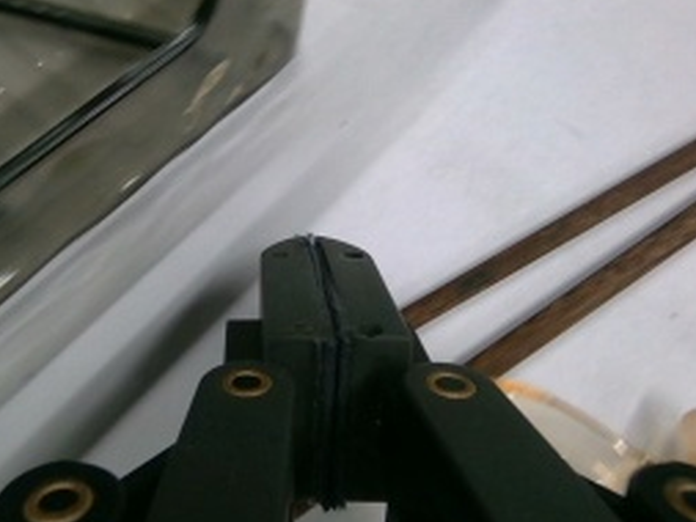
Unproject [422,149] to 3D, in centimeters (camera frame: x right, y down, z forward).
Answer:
(1.6, -2.5, 13.8)

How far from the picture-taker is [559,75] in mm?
155

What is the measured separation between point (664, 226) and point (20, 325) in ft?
0.446

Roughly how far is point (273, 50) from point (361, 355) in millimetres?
82

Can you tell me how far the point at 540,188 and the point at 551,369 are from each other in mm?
41

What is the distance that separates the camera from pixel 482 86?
14.9 cm

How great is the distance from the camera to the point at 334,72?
0.467ft

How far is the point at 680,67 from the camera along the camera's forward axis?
0.164 meters

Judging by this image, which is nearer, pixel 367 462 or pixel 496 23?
pixel 367 462

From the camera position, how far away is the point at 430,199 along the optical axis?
13.3 centimetres

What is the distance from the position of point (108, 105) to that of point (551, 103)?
0.106 meters

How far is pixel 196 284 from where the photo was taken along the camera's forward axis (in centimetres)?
11.5

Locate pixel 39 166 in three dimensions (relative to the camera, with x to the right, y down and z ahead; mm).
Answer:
(-48, -15, 86)

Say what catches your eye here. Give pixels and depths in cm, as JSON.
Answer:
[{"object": "chopsticks", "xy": [634, 190], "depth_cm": 14.4}]

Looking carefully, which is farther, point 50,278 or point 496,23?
point 496,23

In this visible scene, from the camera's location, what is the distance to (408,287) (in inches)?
4.88

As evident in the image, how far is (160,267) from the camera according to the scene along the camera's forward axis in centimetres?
11.5

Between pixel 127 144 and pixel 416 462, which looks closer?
pixel 416 462
